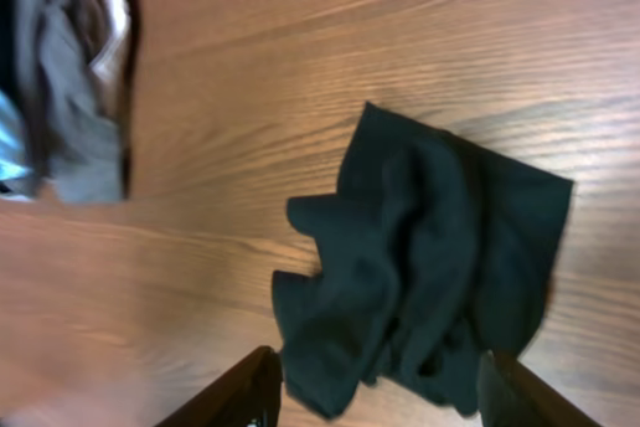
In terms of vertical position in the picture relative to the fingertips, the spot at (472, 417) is further down.
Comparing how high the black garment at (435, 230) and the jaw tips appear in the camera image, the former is higher.
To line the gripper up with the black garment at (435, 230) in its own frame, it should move 4 centimeters to the right and 5 centimeters down.
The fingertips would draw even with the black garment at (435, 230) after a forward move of 19 centimeters.
